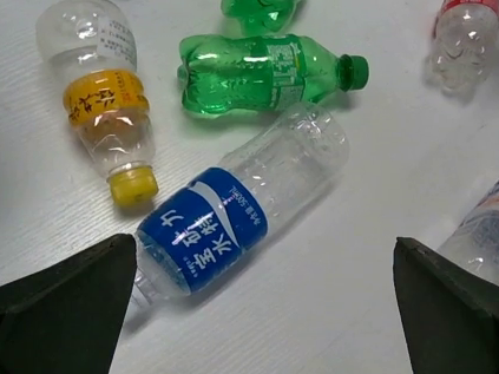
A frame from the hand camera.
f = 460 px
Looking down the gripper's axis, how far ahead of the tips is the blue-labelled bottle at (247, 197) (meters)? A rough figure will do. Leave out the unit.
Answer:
0.11
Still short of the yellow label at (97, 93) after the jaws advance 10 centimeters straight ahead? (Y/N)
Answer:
Y
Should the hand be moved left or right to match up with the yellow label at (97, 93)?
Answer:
left
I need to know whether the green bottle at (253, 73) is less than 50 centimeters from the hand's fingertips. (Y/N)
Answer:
Y
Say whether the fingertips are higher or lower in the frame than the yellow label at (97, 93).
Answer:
lower
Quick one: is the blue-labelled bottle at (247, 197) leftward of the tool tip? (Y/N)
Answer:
Y
